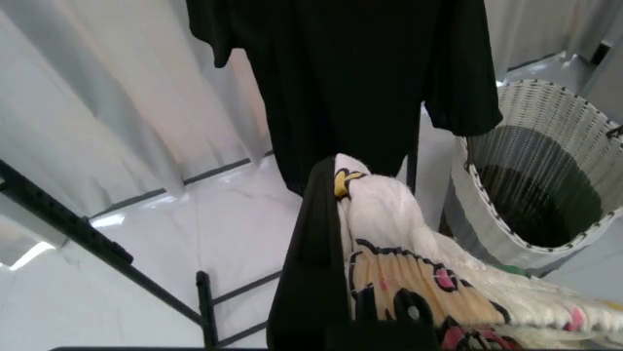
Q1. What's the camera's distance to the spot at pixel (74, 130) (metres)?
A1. 1.151

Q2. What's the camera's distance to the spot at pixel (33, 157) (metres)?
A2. 1.181

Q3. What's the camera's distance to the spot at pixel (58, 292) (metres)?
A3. 1.206

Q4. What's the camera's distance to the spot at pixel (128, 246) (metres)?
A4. 1.296

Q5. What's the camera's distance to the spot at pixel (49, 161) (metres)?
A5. 1.211

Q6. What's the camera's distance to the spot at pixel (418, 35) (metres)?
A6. 0.396

